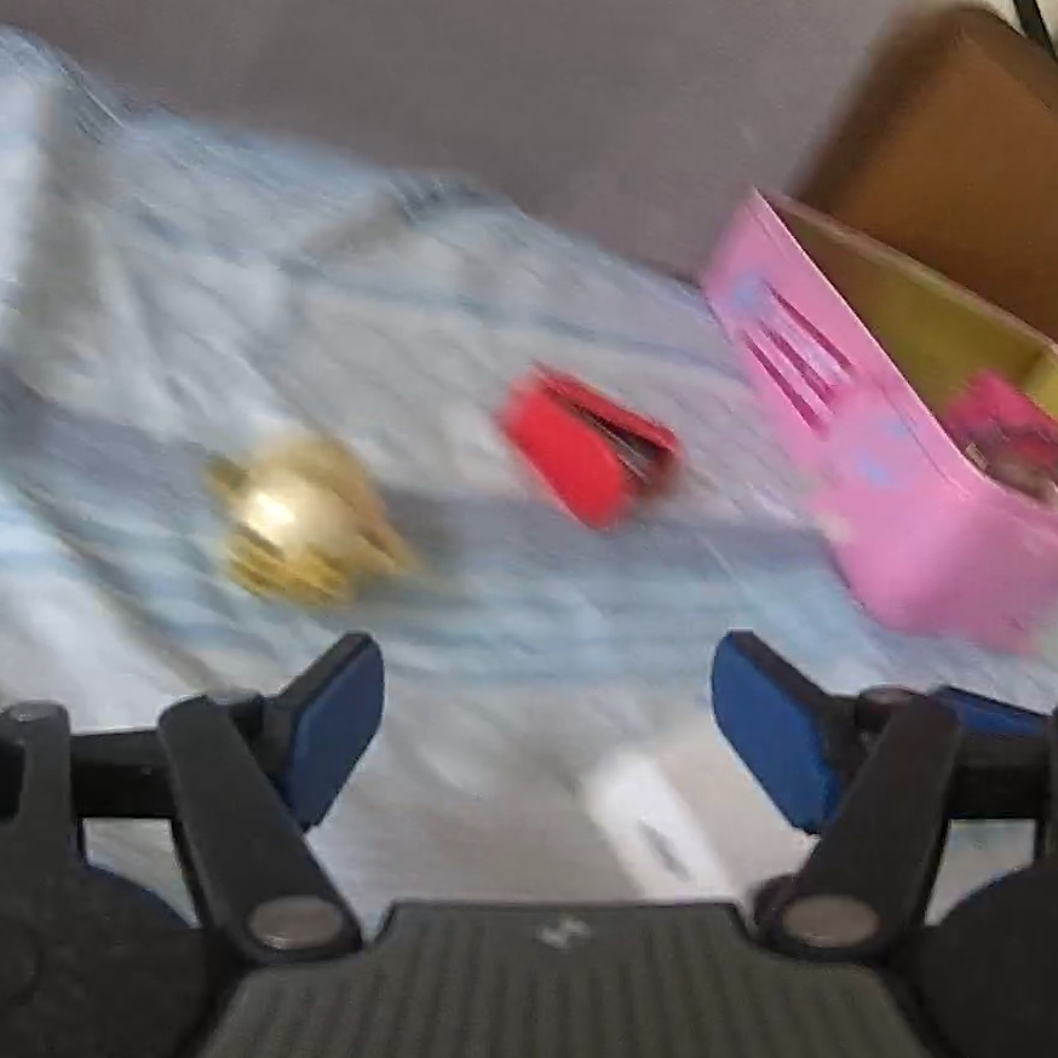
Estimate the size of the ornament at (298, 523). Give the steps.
Physical span: about 4.3 cm
Opposite edges: (260, 446), (339, 604)
Span in the image = sqrt((339 - 260)^2 + (604 - 446)^2) = 177 px
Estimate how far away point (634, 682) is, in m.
0.245
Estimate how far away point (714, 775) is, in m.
0.229
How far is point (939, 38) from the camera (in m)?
0.484
